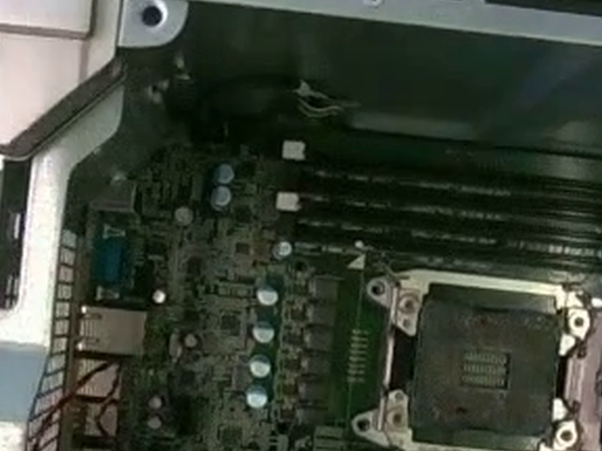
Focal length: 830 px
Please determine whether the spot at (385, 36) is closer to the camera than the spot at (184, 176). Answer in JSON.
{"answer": true}
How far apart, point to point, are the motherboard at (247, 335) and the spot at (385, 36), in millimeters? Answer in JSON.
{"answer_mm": 158}
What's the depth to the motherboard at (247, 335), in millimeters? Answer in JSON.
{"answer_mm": 337}
